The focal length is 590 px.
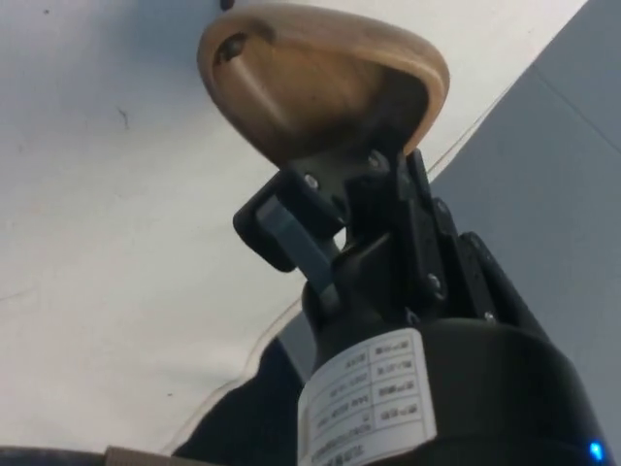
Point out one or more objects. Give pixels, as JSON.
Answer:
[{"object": "cup", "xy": [314, 87]}]

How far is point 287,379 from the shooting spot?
145.8 cm

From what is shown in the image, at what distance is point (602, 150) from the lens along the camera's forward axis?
3.260 feet

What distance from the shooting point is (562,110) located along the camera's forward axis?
101.9 centimetres

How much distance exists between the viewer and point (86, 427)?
522mm

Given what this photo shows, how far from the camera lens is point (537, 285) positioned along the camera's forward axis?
109.1 cm

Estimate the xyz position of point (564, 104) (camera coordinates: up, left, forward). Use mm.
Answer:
(237, -430, 1015)

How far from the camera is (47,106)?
0.25m

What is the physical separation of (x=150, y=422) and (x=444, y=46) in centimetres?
44.6

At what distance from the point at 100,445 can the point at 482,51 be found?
1.583ft

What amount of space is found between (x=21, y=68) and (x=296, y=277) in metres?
0.30

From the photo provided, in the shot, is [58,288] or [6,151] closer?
[6,151]

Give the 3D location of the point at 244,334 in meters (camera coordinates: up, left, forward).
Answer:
(-0.083, 0.062, 0.541)

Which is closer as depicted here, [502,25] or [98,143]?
[98,143]

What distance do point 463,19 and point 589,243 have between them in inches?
31.24

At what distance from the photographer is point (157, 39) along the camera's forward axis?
0.26 m

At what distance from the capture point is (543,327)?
1.09 meters

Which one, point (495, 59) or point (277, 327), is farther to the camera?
point (277, 327)
